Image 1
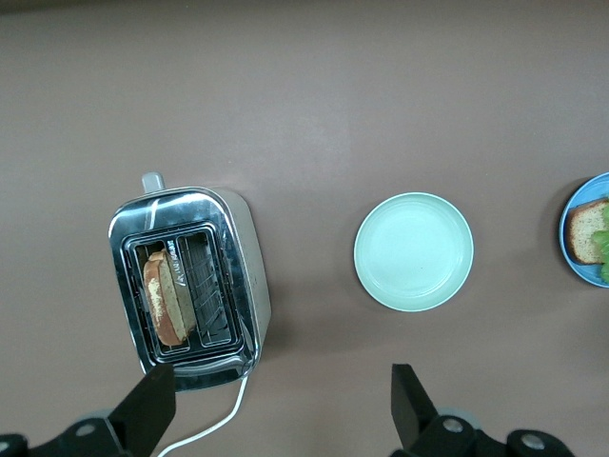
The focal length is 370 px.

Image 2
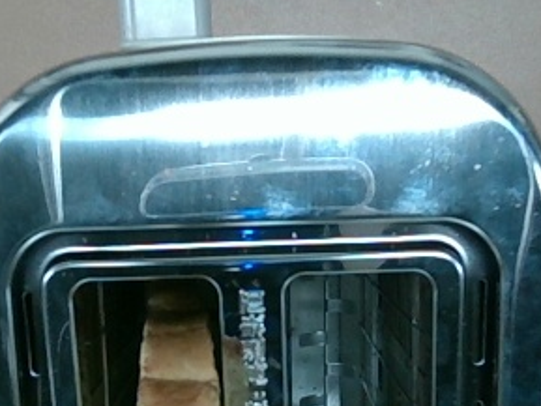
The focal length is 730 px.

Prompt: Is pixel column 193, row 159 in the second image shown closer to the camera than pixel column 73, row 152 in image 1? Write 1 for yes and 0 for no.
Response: 1

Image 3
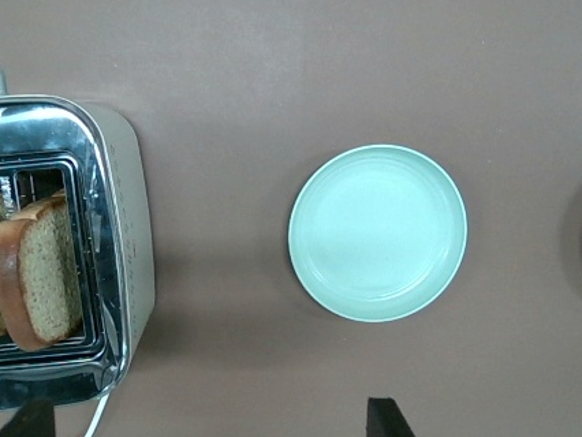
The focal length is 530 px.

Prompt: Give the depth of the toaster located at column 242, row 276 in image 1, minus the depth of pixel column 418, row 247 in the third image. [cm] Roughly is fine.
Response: -17 centimetres.

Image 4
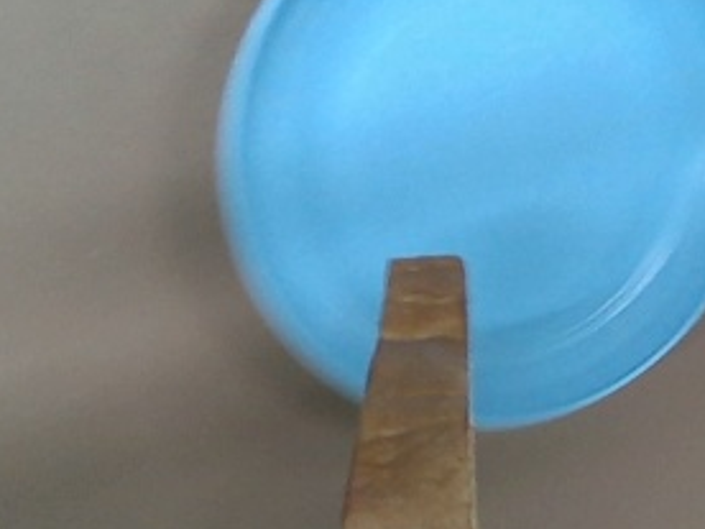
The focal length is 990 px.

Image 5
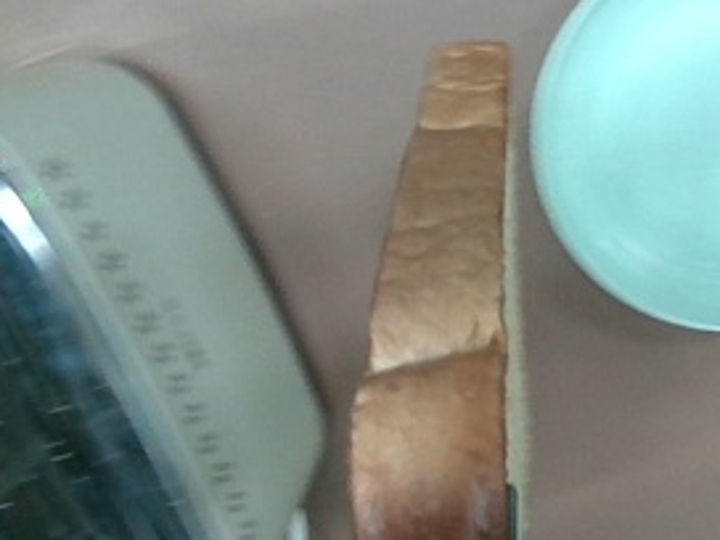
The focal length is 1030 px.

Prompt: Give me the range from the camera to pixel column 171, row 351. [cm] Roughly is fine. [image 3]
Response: ~61 centimetres.

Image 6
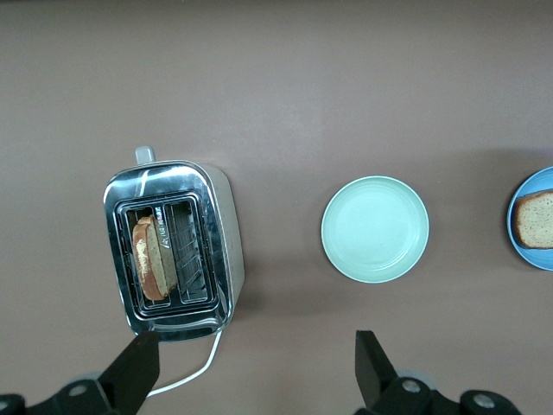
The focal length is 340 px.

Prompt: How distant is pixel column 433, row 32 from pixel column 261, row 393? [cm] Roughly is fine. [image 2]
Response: ~23 centimetres.

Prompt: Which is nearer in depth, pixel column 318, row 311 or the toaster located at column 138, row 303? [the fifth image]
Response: The toaster located at column 138, row 303.

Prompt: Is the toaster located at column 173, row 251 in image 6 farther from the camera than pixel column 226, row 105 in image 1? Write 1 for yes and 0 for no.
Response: 0

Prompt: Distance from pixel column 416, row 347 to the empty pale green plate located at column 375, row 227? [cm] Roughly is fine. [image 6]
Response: ~26 centimetres.

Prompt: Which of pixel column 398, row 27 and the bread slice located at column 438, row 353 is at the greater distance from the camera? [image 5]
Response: Pixel column 398, row 27.

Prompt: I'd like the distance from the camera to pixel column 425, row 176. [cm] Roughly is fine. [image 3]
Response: ~59 centimetres.

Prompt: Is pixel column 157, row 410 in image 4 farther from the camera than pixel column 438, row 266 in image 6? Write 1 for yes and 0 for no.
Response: 0

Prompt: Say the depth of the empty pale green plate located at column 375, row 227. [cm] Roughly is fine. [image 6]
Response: ~63 centimetres.

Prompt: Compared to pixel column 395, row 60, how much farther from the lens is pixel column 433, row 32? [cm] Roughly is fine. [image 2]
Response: ~18 centimetres.

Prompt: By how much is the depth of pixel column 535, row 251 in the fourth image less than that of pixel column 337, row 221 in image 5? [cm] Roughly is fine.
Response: 15 centimetres.

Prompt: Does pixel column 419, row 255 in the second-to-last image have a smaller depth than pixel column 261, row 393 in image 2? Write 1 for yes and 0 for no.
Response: 1

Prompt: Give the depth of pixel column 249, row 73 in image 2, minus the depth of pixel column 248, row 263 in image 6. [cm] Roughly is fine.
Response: -47 centimetres.

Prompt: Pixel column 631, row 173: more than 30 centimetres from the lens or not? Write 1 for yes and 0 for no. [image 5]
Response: 1

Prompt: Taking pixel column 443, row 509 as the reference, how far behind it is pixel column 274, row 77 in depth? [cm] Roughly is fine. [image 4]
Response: ~21 centimetres.

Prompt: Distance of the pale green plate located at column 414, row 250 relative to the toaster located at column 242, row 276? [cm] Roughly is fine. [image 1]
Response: ~31 centimetres.

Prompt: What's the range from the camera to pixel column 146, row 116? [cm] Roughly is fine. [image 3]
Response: ~56 centimetres.

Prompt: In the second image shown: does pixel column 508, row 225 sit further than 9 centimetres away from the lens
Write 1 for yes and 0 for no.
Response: 1

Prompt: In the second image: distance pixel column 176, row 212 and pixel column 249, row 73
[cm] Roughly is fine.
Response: ~4 centimetres.

